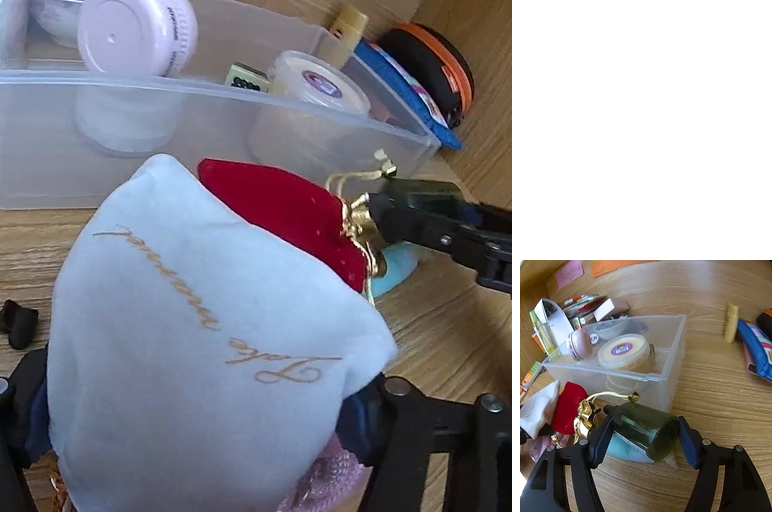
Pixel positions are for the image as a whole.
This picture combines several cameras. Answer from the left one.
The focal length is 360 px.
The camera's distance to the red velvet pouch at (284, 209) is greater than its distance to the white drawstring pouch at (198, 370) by 0.078 m.
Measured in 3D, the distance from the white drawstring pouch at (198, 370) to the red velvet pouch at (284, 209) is 0.094 m.
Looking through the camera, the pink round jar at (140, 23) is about 0.124 m away.
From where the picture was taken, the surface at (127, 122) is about 0.118 m away.
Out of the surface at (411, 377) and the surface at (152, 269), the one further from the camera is the surface at (411, 377).
